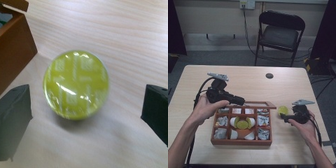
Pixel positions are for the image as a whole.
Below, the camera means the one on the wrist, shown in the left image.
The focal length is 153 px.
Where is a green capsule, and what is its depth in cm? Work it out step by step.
Position in the image: (75, 85)
Endpoints: (51, 109), (99, 61)
Span in pixels = sqrt((99 - 51)^2 + (109 - 61)^2) = 68 px
Real span ≈ 5.1 cm
Depth = focal length * real span / span in pixels = 153 * 5.1 / 68 = 11.5 cm
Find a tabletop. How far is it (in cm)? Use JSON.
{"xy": [152, 38], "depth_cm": 17.8}
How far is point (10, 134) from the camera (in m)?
0.069
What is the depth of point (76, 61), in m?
0.116
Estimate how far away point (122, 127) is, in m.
0.133
